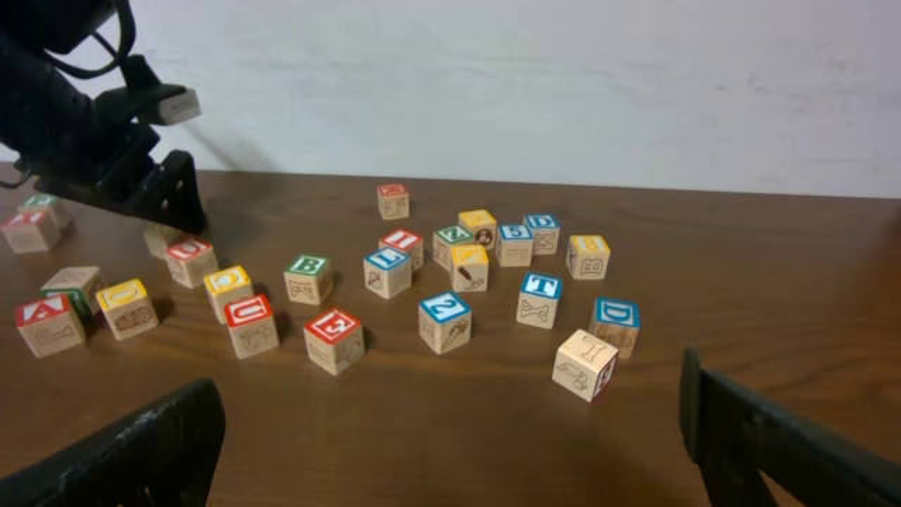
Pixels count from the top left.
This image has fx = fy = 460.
(1) Would you need to slide right to line up with the red-lettered cube located at (332,331)? (yes/no)
Solution: No
(2) Project the fingertip-to-red-lettered cube located at (332,331) vector onto the approach axis: how long is it?
Solution: 19 centimeters from the fingertips.
(3) Measured only along the gripper's pointing direction, how far away from the fingertips is the blue-lettered cube located at (445,311)?
Solution: It's 21 centimeters.
